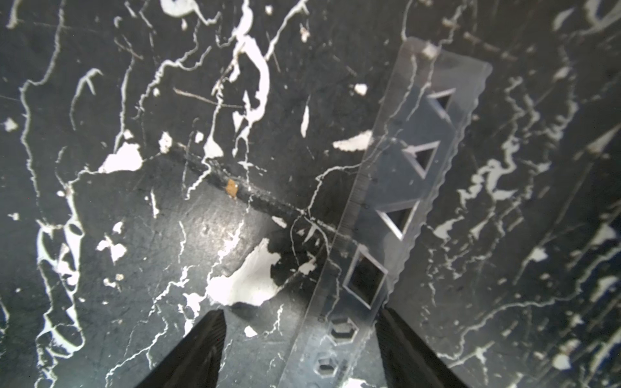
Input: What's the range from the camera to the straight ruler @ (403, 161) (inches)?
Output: 3.3 inches
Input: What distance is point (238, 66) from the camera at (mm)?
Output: 83 millimetres
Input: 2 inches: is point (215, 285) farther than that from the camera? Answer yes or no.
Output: Yes
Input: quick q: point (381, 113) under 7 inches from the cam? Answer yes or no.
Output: Yes
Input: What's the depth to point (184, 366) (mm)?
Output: 66 millimetres
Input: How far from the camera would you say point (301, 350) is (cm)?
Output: 10.6 centimetres
